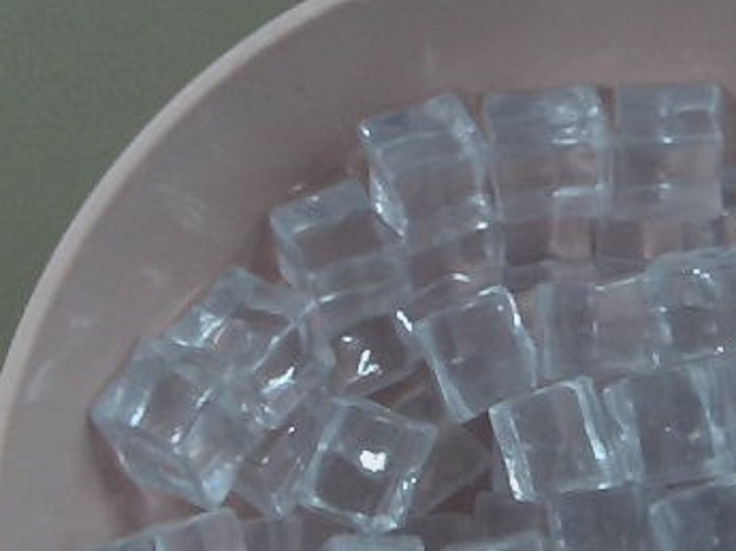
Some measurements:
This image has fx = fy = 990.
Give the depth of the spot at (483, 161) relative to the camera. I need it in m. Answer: 0.201 m
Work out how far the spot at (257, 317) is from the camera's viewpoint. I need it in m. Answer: 0.198 m
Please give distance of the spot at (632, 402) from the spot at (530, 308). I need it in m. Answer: 0.028 m
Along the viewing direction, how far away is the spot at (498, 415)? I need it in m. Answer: 0.197 m
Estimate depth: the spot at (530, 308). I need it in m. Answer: 0.203 m
